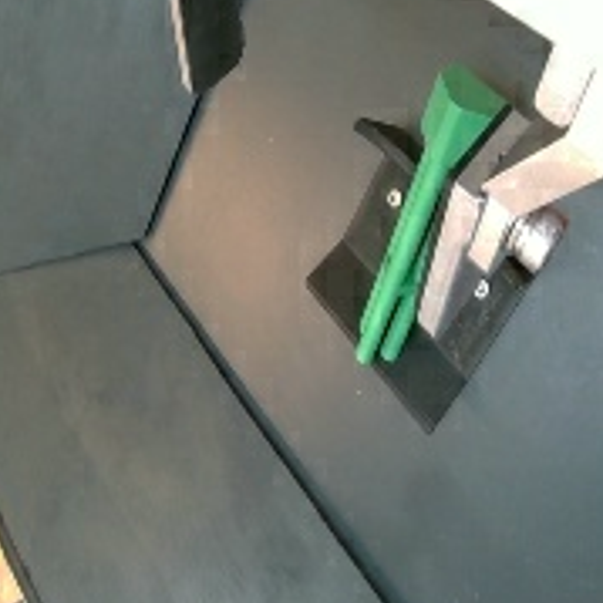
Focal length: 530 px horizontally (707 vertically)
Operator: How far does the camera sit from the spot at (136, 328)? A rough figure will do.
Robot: It's 495 mm away.
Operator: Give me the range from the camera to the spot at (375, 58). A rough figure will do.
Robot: Maybe 382 mm.
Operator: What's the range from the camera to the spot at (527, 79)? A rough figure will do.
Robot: It's roughly 332 mm from the lens.
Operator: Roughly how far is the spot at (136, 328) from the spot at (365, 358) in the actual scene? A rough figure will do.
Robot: Roughly 245 mm in a straight line.
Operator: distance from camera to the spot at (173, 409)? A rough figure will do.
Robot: I'd say 468 mm.
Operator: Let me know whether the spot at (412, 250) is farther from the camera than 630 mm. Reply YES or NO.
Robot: NO
